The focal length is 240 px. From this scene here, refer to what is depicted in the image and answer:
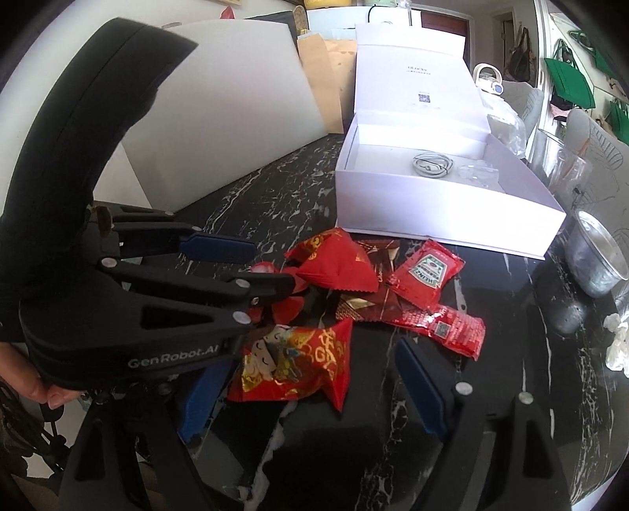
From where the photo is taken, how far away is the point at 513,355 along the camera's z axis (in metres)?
0.116

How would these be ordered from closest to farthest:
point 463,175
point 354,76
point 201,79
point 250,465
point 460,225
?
1. point 250,465
2. point 460,225
3. point 201,79
4. point 463,175
5. point 354,76

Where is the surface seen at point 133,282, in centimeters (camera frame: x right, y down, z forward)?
(-6.6, 0.4, 7.1)

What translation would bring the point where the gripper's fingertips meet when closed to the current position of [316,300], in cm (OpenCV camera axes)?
(0.1, -1.7, 3.7)

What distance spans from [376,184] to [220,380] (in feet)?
0.525

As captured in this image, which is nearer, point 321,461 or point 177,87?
point 321,461

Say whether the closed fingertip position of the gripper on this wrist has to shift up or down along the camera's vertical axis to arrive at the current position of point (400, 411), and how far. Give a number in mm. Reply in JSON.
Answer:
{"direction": "down", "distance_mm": 41}

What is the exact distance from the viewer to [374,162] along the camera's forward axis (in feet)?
0.962

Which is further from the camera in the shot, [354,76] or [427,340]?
[354,76]

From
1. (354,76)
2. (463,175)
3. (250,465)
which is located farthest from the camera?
(354,76)

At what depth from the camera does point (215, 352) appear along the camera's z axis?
72 millimetres

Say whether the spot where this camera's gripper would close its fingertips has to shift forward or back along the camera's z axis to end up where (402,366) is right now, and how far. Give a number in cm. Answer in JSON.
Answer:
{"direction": "back", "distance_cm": 3.0}

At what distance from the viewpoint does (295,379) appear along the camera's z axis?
0.110 meters

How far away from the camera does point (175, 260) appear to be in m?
0.212

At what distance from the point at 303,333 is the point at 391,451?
82 mm

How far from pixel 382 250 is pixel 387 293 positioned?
41mm

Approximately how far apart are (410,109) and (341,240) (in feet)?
0.966

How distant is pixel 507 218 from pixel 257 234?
0.745 ft

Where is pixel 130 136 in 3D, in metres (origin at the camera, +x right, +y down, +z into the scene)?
(-0.203, -0.151, 0.179)

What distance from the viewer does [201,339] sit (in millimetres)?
65

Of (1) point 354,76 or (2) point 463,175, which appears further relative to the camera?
(1) point 354,76

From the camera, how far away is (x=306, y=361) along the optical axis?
0.103 m

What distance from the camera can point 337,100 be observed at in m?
0.335

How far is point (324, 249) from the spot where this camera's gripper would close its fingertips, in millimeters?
54

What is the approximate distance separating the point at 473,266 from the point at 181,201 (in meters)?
0.332

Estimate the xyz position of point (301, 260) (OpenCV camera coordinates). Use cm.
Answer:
(-0.8, -0.8, 17.2)

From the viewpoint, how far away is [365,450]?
3.93 inches
